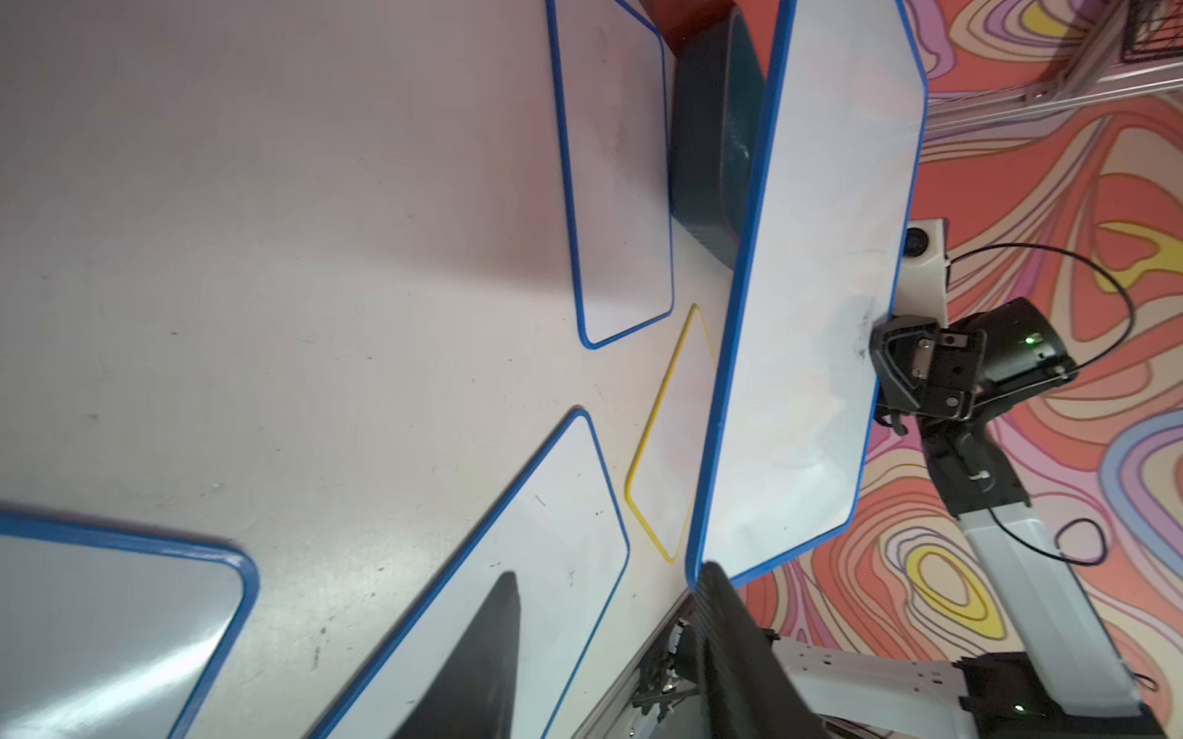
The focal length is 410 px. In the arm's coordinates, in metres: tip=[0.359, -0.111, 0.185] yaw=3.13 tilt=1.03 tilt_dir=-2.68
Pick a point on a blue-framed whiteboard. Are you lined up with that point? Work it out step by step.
Blue-framed whiteboard: at (125, 609)
Where the gripper would land if lowered vertically: (291, 466)
Error right in the image ≈ -0.053 m
Error up in the image ≈ -0.036 m
Image right, in the arm's axes = (cos(yaw), sin(yaw)) = (cos(3.13), sin(3.13)) = (-1.000, 0.012)
Image up, in the arm's axes = (-sin(yaw), cos(yaw)) = (-0.012, -1.000)
Move = error right × image right + error up × image up = -0.053 × (-1.000, 0.012) + (-0.036) × (-0.012, -1.000) = (0.053, 0.035) m
Target = tip + move = (0.359, -0.111) + (0.053, 0.035) = (0.412, -0.076) m
Length of the move = √(0.053² + 0.035²) = 0.064 m
Lined up (within 0.02 m)? 0.064 ≥ 0.02, so no
